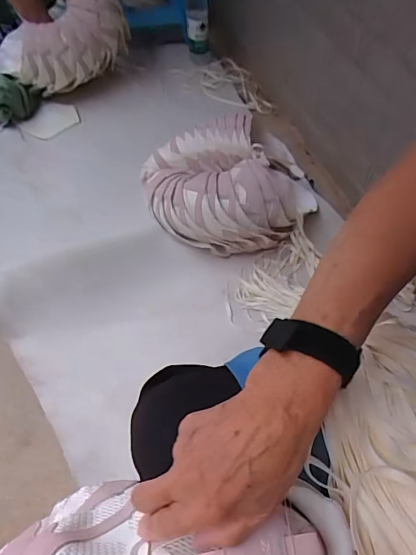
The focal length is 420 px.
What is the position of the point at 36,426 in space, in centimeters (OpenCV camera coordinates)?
(-32.7, 29.1, 80.5)

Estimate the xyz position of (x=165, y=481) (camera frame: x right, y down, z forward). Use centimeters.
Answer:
(-2.6, 12.7, 24.4)

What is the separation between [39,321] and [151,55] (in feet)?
3.639

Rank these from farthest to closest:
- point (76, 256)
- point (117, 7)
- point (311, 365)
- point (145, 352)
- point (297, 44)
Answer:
point (117, 7)
point (297, 44)
point (76, 256)
point (145, 352)
point (311, 365)

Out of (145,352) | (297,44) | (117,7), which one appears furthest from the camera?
(117,7)

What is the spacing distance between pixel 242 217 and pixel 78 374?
18.18 inches

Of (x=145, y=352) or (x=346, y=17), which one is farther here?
(x=346, y=17)

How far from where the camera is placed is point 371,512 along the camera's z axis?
0.908 ft

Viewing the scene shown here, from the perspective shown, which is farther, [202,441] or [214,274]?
[214,274]

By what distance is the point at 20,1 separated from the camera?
1.575 m

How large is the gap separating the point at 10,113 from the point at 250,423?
4.615 ft

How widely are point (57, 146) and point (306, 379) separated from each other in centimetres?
134.3

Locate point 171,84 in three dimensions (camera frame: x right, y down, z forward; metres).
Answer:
(-0.101, -0.589, 1.490)

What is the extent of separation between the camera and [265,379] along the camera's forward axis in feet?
0.833

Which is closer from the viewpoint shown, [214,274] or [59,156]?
[214,274]

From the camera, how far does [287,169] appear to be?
107.9 cm

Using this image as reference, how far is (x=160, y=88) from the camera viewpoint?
149.2 centimetres

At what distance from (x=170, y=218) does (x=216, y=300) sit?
0.657 feet

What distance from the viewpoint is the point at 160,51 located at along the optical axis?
1.651 meters

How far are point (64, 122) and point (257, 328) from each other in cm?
95.0

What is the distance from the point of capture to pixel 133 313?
0.932 m

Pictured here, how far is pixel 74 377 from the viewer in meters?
0.862

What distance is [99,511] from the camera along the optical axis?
30.5 cm
